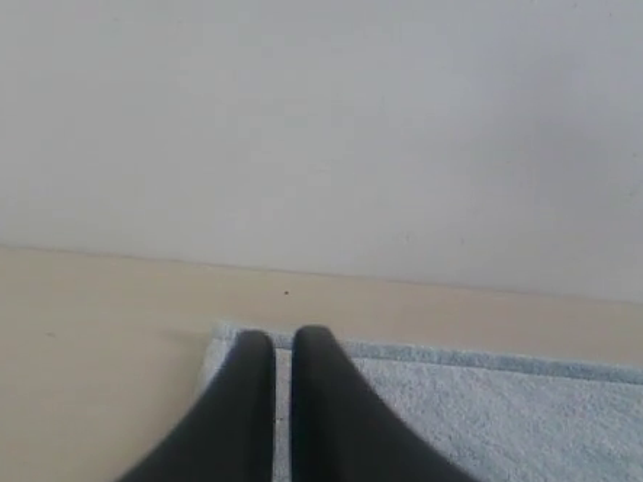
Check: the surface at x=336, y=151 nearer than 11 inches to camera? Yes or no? No
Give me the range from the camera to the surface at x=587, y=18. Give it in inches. 24.3 inches
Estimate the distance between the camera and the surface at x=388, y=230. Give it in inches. 27.1 inches
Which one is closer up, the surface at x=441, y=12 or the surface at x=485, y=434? The surface at x=485, y=434
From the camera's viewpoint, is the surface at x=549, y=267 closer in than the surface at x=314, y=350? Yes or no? No
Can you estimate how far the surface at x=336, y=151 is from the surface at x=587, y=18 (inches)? 9.4 inches
